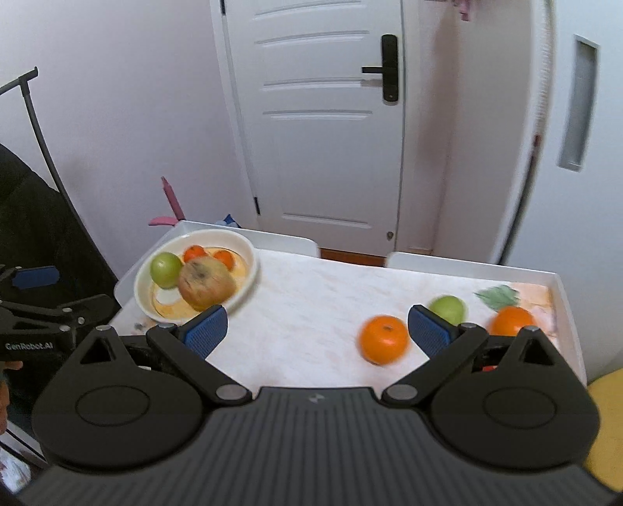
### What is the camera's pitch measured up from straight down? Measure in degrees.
Around 49°

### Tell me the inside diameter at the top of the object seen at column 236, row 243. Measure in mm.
Around 197 mm

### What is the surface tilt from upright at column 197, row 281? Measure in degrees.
Around 69°

